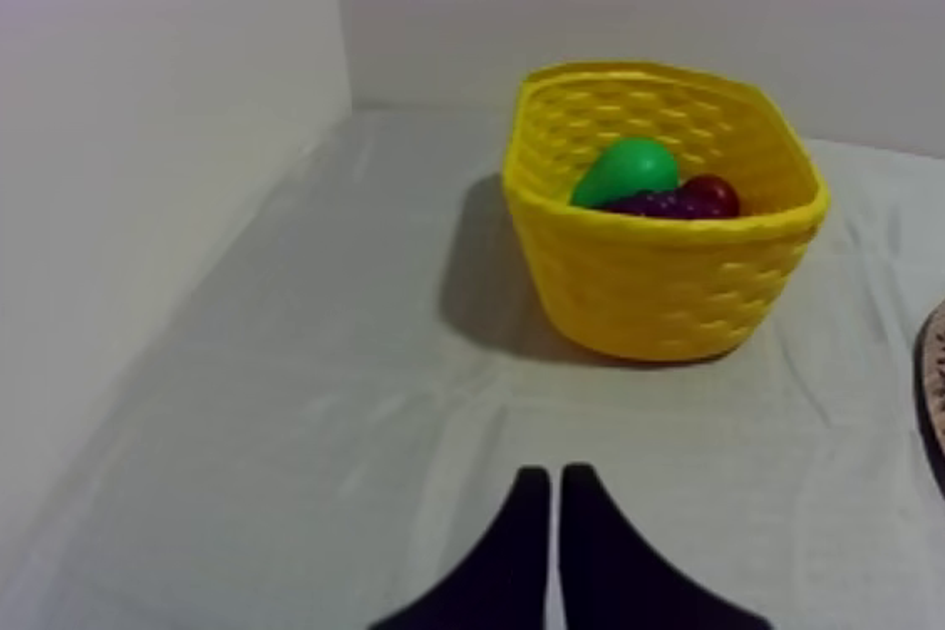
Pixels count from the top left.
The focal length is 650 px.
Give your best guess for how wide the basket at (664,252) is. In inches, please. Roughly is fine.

7 in

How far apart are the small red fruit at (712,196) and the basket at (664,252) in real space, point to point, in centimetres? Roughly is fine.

15 cm

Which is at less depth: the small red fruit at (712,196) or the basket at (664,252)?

The basket

